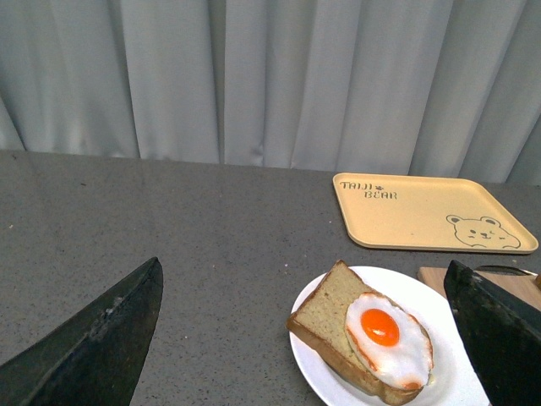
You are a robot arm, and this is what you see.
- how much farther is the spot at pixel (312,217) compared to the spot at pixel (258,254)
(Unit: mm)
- 90mm
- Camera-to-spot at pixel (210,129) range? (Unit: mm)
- 694mm
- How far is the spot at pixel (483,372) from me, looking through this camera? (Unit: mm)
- 83mm
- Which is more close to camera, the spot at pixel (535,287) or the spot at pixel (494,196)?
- the spot at pixel (535,287)
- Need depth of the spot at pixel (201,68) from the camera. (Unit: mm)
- 622mm
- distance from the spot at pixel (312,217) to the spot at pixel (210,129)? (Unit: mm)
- 285mm
